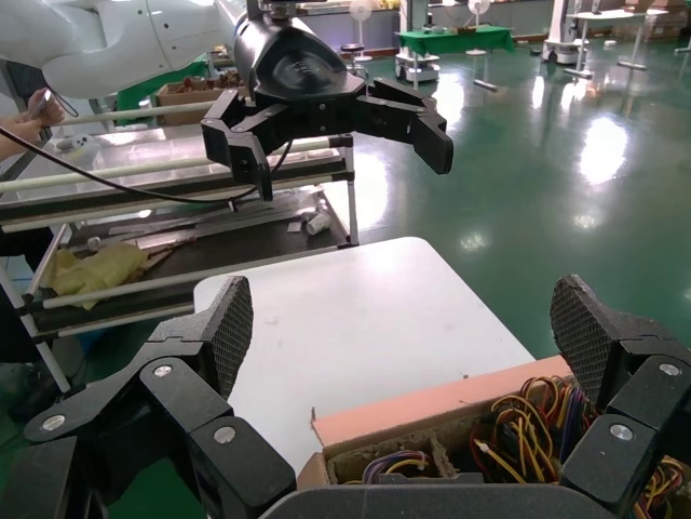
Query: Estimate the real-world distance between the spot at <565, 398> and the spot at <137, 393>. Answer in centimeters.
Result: Roughly 40.8 centimeters.
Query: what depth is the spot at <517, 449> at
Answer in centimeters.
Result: Roughly 39.1 centimeters.
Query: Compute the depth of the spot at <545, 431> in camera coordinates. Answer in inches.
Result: Roughly 15.5 inches.
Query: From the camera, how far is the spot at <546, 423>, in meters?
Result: Roughly 0.408 meters.
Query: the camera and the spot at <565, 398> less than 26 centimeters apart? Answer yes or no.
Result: No.
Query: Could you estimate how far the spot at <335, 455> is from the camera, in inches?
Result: Roughly 15.9 inches.
